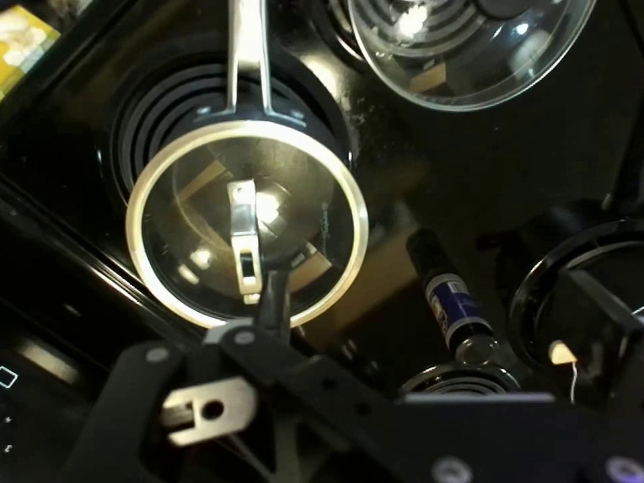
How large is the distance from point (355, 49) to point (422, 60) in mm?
60

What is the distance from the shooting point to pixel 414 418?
0.263 ft

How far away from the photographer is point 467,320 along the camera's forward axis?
1.565 feet

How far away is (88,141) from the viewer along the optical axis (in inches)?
17.70

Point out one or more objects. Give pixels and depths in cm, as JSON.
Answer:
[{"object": "pan handle", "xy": [249, 54], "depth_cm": 32.3}, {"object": "lid handle", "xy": [244, 235], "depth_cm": 31.7}]

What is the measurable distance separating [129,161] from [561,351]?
47.9cm

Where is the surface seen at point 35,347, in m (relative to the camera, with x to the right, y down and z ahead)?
(-0.246, 0.091, 0.427)

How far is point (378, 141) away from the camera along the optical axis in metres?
0.470

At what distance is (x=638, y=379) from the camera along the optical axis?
0.092m

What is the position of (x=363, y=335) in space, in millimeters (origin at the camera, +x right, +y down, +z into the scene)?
(50, 112, 588)

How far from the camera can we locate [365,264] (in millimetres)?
537

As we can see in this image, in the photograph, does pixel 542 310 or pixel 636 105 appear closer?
pixel 636 105

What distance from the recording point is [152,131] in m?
0.441

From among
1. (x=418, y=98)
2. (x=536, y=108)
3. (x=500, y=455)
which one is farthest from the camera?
(x=536, y=108)

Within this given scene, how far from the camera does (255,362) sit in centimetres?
10.6

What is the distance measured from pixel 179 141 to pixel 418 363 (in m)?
0.422

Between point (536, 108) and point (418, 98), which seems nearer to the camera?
point (418, 98)

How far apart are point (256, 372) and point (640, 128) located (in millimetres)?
522
